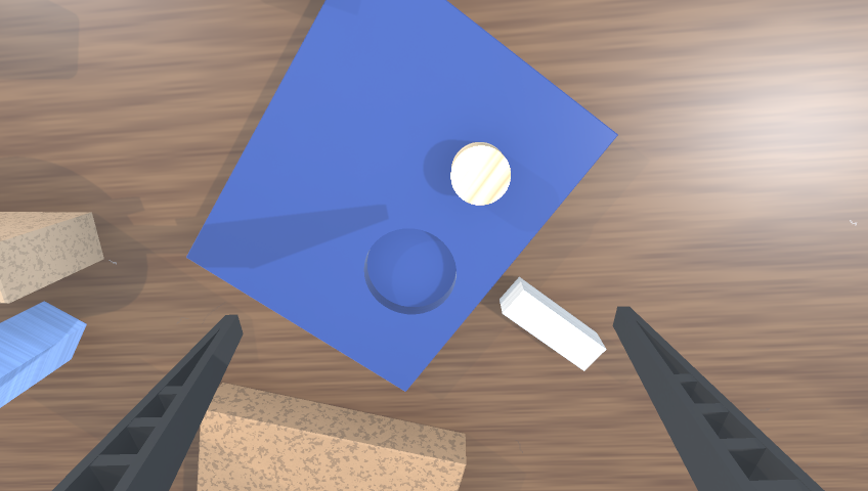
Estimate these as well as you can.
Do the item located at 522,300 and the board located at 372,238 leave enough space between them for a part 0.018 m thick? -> No
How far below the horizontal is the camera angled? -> 71°
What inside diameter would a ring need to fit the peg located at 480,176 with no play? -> 0.026 m
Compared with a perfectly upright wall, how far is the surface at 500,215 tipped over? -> 90°
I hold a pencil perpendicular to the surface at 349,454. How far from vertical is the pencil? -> 0°
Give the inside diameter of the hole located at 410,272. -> 0.047 m
